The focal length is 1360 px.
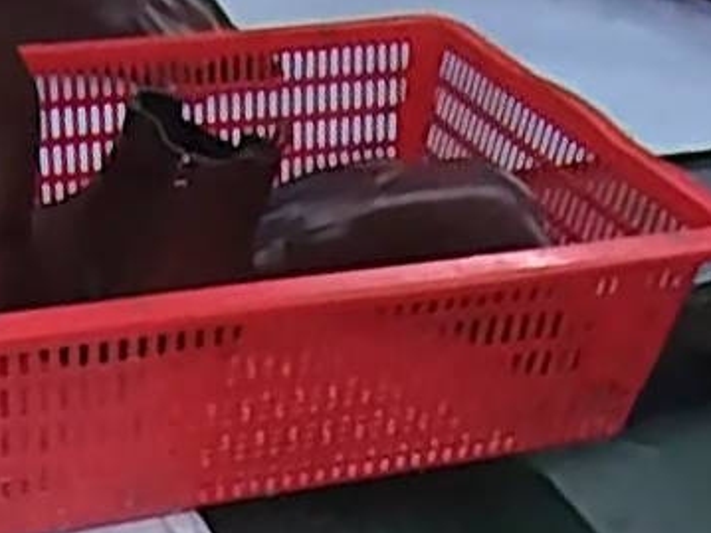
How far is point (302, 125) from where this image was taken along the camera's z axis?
0.985 m

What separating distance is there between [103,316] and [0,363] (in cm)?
5.1

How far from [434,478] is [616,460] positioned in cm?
15.2

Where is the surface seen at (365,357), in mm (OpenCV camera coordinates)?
(5, 45, 679)

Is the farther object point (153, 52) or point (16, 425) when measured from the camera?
point (153, 52)

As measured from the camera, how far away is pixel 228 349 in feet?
2.079

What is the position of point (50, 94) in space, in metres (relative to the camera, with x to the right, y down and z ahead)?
(-0.201, -0.114, 0.884)

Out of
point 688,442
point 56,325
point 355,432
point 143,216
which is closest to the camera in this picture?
point 56,325

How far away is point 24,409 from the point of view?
61.2 centimetres

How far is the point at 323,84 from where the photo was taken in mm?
965

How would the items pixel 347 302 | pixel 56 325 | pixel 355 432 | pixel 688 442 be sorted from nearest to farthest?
pixel 56 325 < pixel 347 302 < pixel 355 432 < pixel 688 442

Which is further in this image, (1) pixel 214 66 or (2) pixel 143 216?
(1) pixel 214 66

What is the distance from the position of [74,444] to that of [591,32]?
0.866 m

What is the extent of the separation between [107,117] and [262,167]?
0.580 ft

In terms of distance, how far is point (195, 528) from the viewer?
0.685 metres

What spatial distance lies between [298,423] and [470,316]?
10.2cm

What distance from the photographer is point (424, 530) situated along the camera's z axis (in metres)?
0.773

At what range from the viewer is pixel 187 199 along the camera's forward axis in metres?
0.791

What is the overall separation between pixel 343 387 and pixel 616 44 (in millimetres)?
749

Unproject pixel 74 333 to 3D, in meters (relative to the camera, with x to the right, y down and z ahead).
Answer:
(-0.122, 0.029, 0.581)

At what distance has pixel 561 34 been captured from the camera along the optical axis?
1.336m

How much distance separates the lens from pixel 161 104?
80.2cm

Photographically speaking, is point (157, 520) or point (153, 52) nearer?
point (157, 520)
